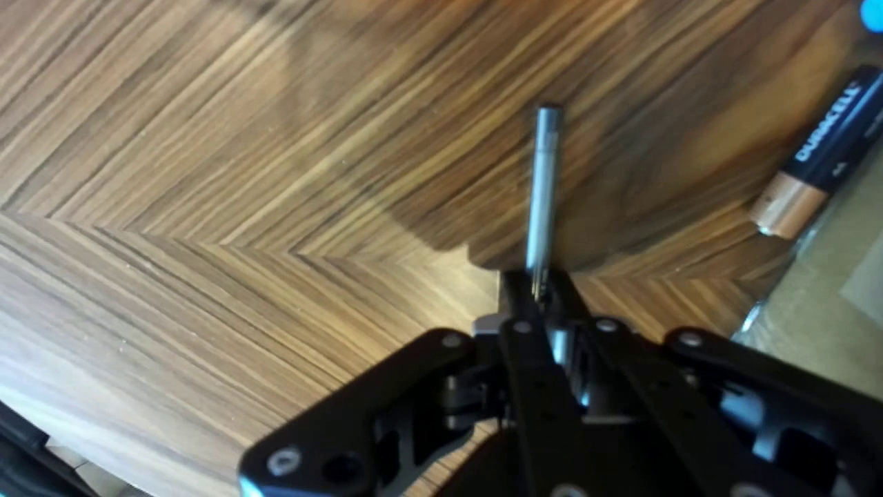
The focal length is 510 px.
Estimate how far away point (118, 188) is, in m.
0.155
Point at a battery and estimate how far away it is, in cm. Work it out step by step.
Location: (817, 156)
Opposite edges: (806, 138), (848, 171)
Apparent size = sqrt((848 - 806)**2 + (171 - 138)**2) = 53 px
Real size ~ 1.4 cm
Depth = focal length * real size / apparent size = 510 * 1.4 / 53 = 13.5 cm
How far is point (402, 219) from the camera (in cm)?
15.8
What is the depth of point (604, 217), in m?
0.157
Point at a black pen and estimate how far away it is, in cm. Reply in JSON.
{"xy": [543, 187], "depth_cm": 14.9}
